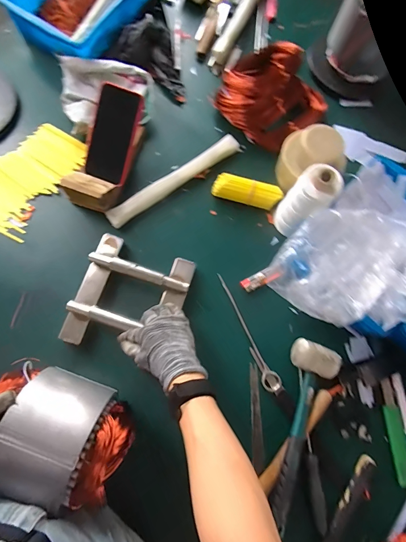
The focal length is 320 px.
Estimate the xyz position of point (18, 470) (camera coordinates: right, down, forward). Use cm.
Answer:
(-21.3, 23.0, 36.5)

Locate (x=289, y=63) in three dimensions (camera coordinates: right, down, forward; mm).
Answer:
(175, -421, 642)

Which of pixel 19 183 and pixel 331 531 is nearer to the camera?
pixel 331 531

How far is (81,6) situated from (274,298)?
0.72m

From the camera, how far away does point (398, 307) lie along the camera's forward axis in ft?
1.53

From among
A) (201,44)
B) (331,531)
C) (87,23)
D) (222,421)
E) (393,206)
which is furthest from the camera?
(201,44)

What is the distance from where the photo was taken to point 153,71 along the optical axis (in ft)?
2.25

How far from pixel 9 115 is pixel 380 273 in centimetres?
74.2

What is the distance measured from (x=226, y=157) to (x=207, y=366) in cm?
41.4

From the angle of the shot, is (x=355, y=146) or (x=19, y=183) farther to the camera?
(x=355, y=146)

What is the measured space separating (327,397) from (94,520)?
14.97 inches

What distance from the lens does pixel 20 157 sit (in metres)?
0.59

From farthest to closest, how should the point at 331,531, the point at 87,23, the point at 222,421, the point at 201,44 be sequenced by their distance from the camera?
1. the point at 201,44
2. the point at 87,23
3. the point at 331,531
4. the point at 222,421

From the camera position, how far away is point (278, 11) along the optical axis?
2.531 ft

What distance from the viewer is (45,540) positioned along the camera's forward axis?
0.33 meters

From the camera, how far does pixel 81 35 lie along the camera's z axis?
0.63 meters

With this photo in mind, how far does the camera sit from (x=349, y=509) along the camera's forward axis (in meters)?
0.49

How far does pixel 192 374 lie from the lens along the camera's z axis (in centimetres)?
40.5

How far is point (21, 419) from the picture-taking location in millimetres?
373

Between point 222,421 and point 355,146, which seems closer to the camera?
point 222,421

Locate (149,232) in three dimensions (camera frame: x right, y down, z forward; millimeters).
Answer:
(-101, -73, 600)

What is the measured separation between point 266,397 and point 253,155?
485 mm

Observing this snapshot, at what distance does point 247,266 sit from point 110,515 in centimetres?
43.9
